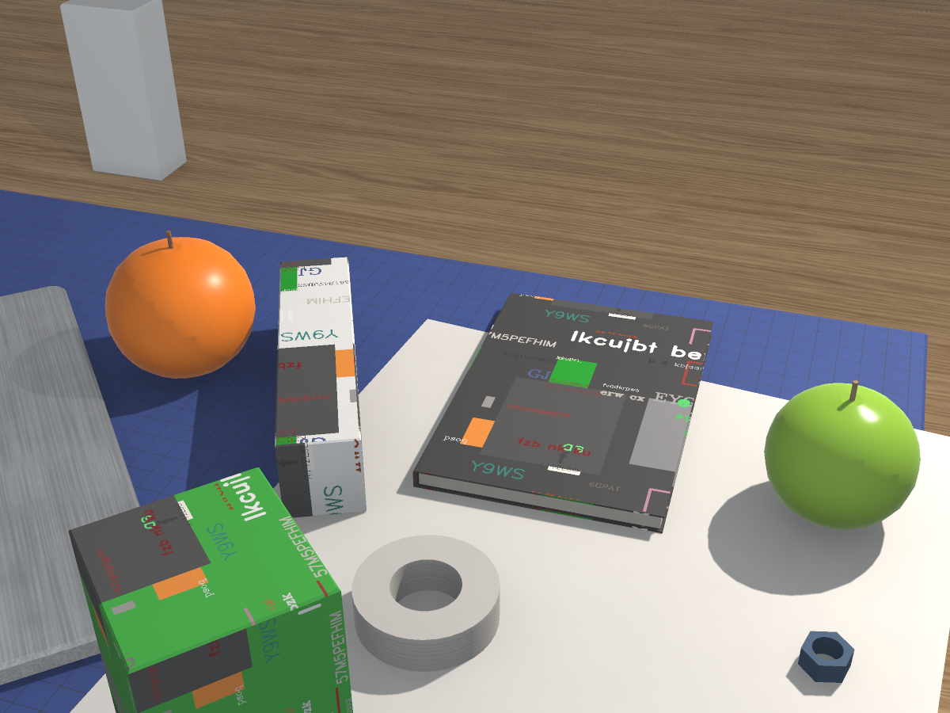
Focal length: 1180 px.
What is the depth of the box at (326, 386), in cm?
59.7
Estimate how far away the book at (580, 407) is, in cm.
64.9
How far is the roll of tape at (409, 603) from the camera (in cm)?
50.9
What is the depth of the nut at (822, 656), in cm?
45.4
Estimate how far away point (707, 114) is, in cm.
315.7
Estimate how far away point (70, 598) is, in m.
0.522
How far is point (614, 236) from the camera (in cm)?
257.3
